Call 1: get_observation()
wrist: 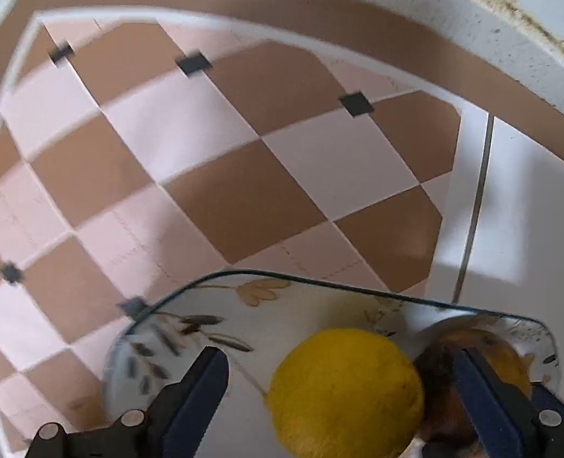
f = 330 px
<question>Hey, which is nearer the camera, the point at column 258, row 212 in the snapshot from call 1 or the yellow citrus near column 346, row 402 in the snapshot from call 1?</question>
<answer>The yellow citrus near column 346, row 402 in the snapshot from call 1.</answer>
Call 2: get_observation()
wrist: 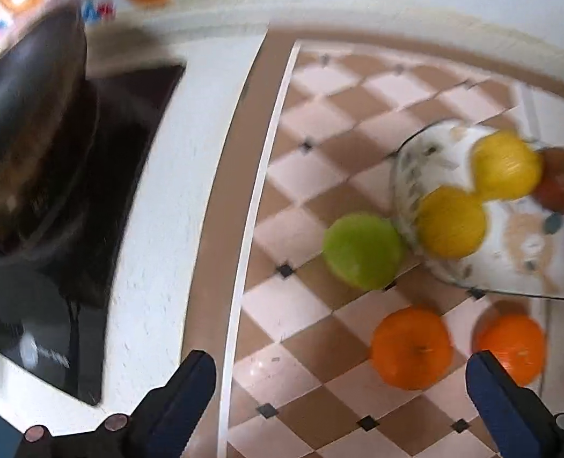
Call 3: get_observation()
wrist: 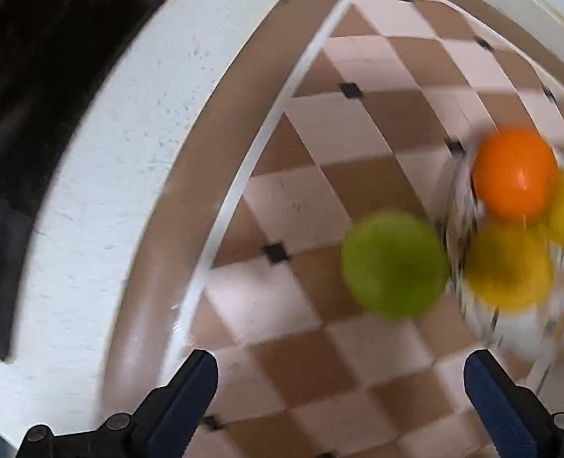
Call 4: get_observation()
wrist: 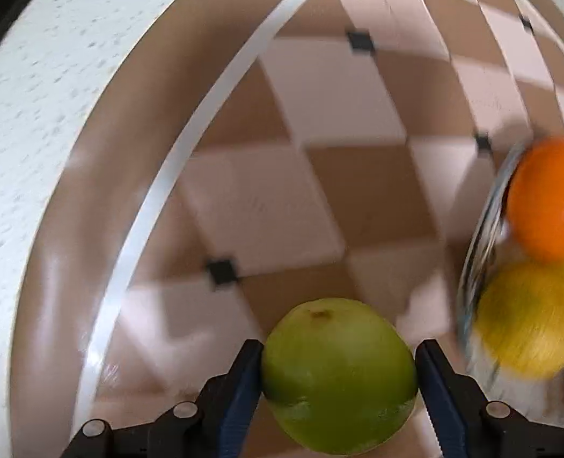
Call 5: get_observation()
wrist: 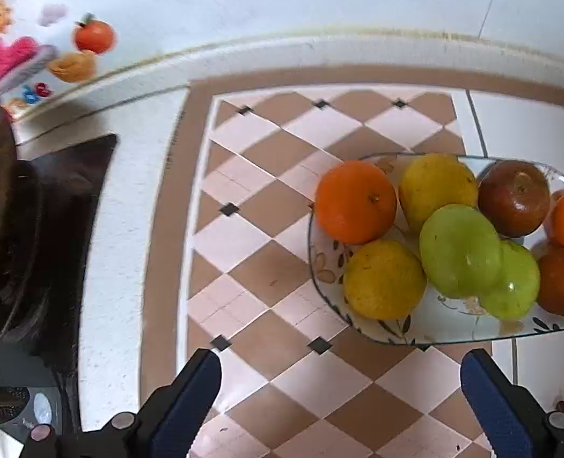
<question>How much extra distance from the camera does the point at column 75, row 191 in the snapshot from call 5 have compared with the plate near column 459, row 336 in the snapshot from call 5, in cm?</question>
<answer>Roughly 15.3cm.</answer>
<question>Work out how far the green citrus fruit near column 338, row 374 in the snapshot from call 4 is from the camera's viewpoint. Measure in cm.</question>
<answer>Roughly 8.7cm.</answer>
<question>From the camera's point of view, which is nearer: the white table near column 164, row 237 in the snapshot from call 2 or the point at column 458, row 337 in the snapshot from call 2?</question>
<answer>The point at column 458, row 337 in the snapshot from call 2.</answer>
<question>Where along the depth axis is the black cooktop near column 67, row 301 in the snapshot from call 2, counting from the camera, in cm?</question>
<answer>Roughly 29.6cm.</answer>
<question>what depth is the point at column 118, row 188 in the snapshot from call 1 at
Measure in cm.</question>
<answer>Roughly 14.2cm.</answer>
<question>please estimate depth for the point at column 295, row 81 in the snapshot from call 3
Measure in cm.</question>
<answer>Roughly 20.3cm.</answer>
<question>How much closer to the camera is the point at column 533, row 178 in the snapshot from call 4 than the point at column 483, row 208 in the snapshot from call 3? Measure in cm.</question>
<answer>7.8cm.</answer>
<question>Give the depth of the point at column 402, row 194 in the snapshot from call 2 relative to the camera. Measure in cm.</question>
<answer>Roughly 25.7cm.</answer>
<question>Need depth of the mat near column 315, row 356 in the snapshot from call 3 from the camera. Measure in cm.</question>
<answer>Roughly 18.9cm.</answer>
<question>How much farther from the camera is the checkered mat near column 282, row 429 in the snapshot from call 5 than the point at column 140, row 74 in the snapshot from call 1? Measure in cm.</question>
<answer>8.8cm.</answer>
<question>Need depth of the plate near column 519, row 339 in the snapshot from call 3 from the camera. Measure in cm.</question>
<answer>Roughly 17.0cm.</answer>
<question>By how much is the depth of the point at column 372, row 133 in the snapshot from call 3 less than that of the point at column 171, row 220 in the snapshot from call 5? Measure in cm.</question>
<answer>11.2cm.</answer>
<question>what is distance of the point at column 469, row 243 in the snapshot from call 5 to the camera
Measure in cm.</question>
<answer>Roughly 17.3cm.</answer>
